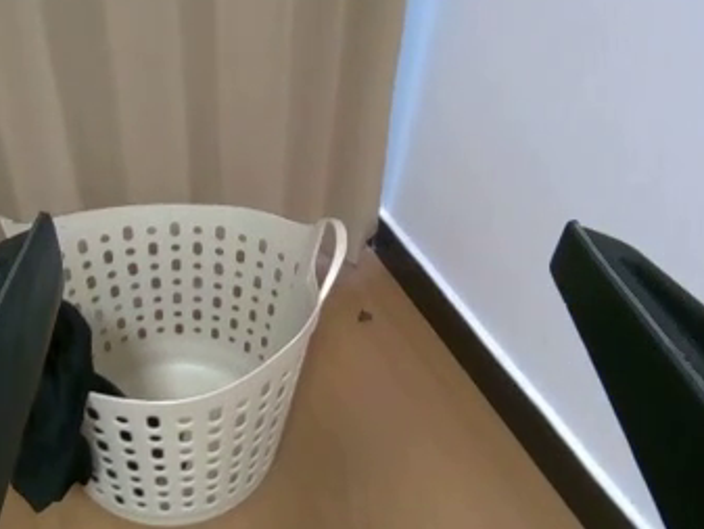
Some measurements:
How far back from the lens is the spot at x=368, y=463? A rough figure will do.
41 in
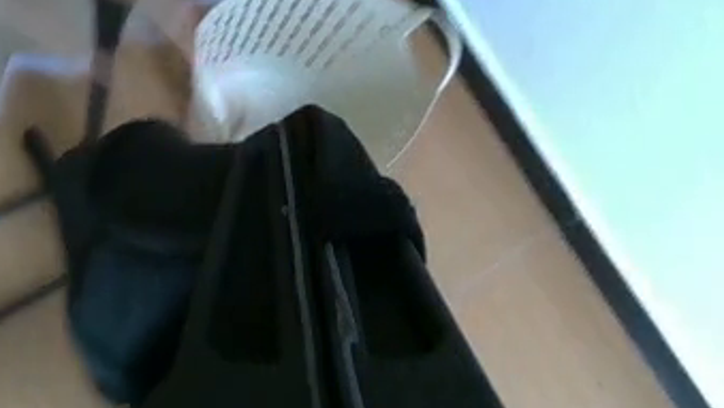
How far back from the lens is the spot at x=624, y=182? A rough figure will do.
59 in
